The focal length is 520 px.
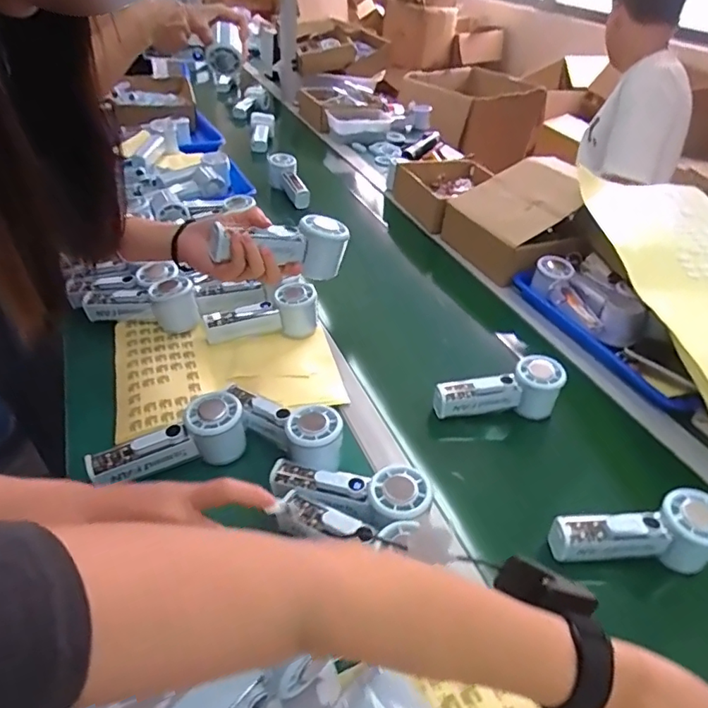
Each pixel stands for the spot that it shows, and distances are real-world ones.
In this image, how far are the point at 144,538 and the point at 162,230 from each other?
1.386 ft

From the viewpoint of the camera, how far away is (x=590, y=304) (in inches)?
30.11

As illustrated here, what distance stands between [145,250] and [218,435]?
0.761 ft

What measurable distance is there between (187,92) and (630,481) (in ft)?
4.451

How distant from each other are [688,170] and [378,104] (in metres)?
1.672

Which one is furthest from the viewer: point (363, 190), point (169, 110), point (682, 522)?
point (363, 190)

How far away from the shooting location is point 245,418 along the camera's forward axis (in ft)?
1.841

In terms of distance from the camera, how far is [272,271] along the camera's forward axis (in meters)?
0.575

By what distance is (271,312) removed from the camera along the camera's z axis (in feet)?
2.281

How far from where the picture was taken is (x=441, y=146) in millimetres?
1460

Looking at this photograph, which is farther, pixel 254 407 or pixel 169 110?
pixel 169 110

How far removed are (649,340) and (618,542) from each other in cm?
35.8

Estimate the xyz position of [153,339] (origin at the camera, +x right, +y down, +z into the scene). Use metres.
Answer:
(-0.264, -0.019, 0.682)

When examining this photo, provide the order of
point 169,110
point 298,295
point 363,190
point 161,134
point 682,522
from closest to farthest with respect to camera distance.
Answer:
1. point 682,522
2. point 298,295
3. point 161,134
4. point 169,110
5. point 363,190

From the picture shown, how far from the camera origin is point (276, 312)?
0.694 metres

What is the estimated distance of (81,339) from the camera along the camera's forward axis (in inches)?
27.60

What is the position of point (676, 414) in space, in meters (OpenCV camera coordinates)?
(0.402, 0.076, 0.647)

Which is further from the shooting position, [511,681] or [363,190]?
[363,190]

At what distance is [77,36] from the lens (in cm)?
46.3

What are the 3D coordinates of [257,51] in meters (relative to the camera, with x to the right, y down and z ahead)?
(-0.413, -1.287, 2.211)

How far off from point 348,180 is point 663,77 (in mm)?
774

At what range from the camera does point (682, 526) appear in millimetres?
472

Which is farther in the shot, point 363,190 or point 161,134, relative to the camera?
point 363,190
